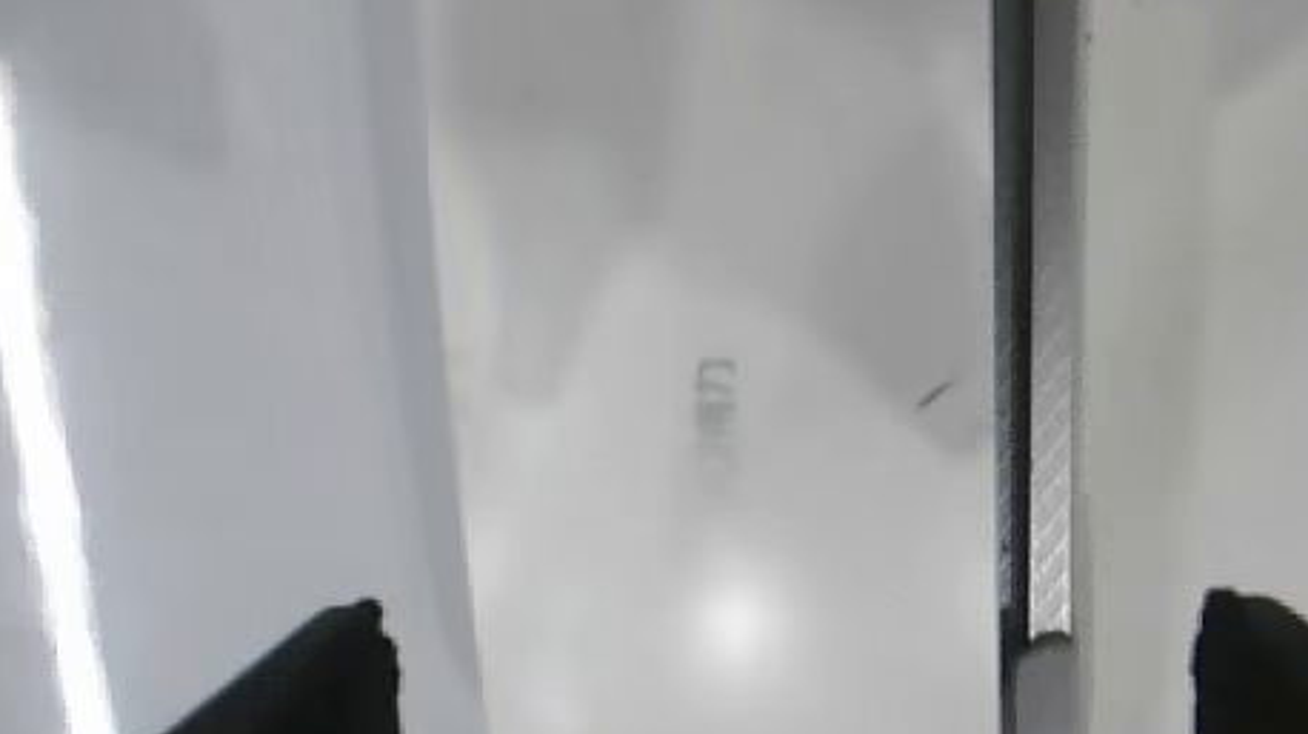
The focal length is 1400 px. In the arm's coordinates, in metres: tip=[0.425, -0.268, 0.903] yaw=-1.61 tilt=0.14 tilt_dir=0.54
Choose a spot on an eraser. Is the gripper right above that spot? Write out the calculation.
Eraser: pixel (709, 361)
Going straight down, the gripper lands at: (806, 521)
Offset right in the picture ~ -0.011 m
Offset up in the picture ~ 0.019 m
Picture right, in the arm's axes = (cos(yaw), sin(yaw)) = (cos(-1.61), sin(-1.61)) = (-0.039, -0.999)
Picture up, in the arm's axes = (-sin(yaw), cos(yaw)) = (0.999, -0.039)
Move = offset right * picture right + offset up * picture up = -0.011 * (-0.039, -0.999) + 0.019 * (0.999, -0.039) = (0.019, 0.010) m
Target = tip + move = (0.425, -0.268) + (0.019, 0.010) = (0.444, -0.258) m
Distance to move = sqrt(0.019**2 + 0.010**2) = 0.021 m
Lined up (within 0.02 m)? 0.021 >= 0.02, so no
